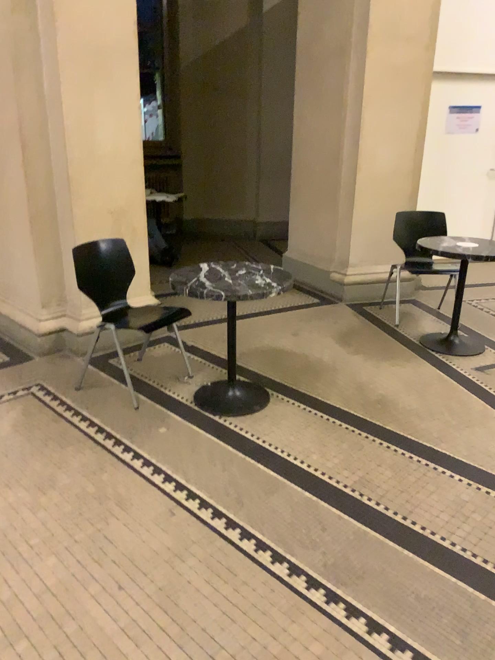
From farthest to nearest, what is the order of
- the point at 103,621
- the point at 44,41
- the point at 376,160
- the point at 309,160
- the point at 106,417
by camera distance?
the point at 309,160 → the point at 376,160 → the point at 44,41 → the point at 106,417 → the point at 103,621

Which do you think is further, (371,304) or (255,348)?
(371,304)

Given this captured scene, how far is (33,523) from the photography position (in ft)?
6.88

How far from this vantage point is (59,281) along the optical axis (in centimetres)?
367

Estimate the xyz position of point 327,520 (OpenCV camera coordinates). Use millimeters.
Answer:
(314, 768, 2127)

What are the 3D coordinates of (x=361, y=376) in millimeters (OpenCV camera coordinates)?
(702, 329, 3359)

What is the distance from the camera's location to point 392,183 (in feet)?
15.7

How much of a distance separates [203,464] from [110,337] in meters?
1.54

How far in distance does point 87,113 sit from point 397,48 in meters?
2.56

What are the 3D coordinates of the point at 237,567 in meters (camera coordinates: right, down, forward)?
(-0.03, 0.85, 1.90)

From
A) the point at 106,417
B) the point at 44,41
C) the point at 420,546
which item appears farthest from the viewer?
the point at 44,41

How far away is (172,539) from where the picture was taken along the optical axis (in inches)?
79.8

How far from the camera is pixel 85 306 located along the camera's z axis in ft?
12.2

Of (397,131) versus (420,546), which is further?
(397,131)

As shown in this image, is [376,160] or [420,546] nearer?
[420,546]

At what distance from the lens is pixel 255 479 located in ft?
7.77

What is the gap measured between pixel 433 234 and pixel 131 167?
8.08 ft

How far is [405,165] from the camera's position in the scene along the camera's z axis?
15.9 ft

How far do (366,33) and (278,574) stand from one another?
3.99 m

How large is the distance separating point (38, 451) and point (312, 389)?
4.96 ft

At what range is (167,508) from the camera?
7.18 feet

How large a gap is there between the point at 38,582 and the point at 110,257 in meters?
1.68

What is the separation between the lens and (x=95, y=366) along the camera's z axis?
3443 mm
